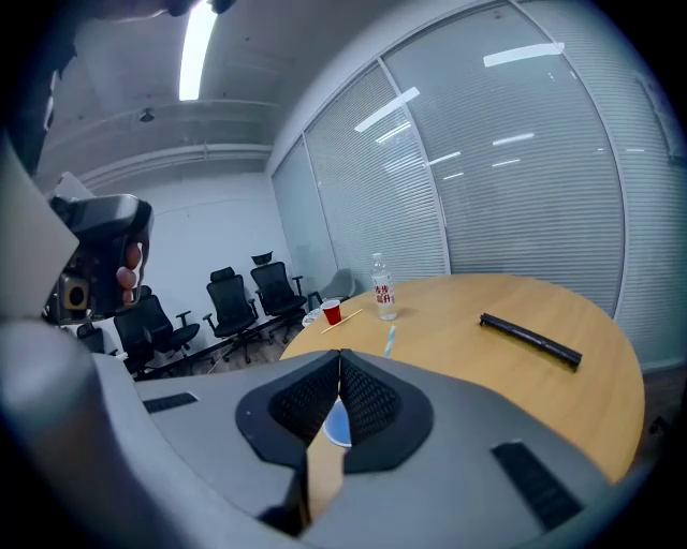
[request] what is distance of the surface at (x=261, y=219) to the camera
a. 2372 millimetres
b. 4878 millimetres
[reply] a. 2372 millimetres
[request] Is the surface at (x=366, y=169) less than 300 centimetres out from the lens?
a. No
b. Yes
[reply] b. Yes
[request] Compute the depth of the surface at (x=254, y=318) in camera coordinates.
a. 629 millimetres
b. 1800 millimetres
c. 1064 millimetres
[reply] b. 1800 millimetres
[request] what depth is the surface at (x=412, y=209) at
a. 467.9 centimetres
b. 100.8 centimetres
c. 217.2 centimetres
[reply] b. 100.8 centimetres
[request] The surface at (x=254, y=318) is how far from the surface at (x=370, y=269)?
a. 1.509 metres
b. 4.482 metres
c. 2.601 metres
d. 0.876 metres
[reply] a. 1.509 metres
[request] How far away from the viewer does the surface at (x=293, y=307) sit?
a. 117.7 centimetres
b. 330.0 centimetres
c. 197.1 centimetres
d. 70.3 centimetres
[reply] c. 197.1 centimetres
